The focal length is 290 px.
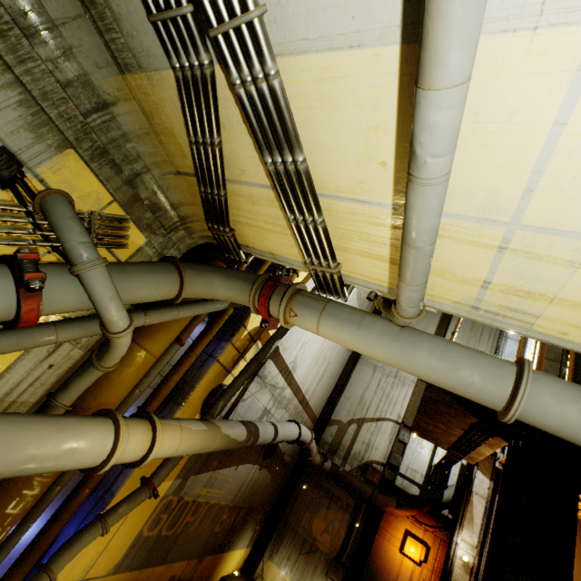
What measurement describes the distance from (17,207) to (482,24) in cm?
376

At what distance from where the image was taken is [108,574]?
17.4 ft

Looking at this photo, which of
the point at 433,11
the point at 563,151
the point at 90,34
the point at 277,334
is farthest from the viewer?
the point at 277,334

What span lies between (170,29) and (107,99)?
4.76ft

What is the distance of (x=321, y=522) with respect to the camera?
11.6 meters

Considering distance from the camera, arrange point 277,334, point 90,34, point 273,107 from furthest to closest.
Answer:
point 277,334 > point 90,34 > point 273,107

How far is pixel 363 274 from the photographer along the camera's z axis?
3209mm

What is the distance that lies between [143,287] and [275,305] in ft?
5.25

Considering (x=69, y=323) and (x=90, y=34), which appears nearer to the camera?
(x=90, y=34)

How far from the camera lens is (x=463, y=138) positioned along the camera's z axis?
1.72 metres

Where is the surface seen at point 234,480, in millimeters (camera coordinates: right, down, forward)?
(-1625, 5534, 8453)

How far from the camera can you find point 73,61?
9.09ft

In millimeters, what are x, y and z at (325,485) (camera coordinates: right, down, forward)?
(1485, 8274, 12344)

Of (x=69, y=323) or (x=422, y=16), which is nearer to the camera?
(x=422, y=16)

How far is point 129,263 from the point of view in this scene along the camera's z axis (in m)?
3.36

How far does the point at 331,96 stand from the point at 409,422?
557 inches

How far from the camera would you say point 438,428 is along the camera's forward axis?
8516mm

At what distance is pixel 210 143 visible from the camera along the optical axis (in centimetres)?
277

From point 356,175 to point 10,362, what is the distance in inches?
158

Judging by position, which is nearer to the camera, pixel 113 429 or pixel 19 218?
pixel 19 218

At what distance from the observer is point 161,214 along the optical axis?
13.3 feet

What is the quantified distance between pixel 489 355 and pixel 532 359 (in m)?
6.35

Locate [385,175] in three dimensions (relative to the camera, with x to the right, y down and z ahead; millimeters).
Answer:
(709, -858, 2170)
